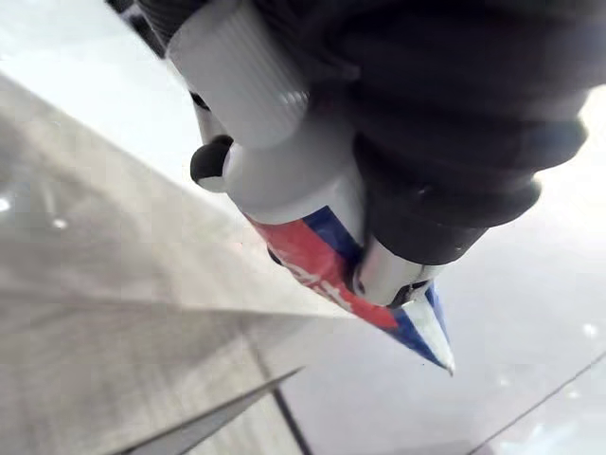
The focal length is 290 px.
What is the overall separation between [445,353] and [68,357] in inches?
6.81

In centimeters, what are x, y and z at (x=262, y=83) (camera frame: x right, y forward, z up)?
(-1.1, 6.4, 3.4)

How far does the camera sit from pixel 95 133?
8.08 inches

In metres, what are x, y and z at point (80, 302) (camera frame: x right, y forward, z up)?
(-0.098, 0.121, -0.029)

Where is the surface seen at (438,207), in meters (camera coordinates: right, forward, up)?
(0.028, 0.063, 0.006)

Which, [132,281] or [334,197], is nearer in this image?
[334,197]

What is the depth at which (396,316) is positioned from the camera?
0.124m

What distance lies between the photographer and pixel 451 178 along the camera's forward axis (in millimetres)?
61

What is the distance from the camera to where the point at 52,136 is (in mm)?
169

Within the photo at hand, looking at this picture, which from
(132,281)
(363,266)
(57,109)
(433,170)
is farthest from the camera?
(57,109)

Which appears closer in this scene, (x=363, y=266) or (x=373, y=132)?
(x=373, y=132)

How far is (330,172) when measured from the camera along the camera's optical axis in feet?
0.232

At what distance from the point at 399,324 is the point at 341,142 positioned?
0.092 metres

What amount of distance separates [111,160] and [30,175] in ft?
0.205

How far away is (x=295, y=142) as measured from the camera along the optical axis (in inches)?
2.83

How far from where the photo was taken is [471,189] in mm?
61

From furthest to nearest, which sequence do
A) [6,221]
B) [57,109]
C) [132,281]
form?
[57,109] > [132,281] > [6,221]

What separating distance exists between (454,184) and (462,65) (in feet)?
0.077

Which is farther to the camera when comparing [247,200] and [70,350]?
[70,350]

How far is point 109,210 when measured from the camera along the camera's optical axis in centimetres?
16.8

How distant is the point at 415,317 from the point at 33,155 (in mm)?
209

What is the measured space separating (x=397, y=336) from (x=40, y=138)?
22.3 cm

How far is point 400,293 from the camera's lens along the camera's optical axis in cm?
9.6
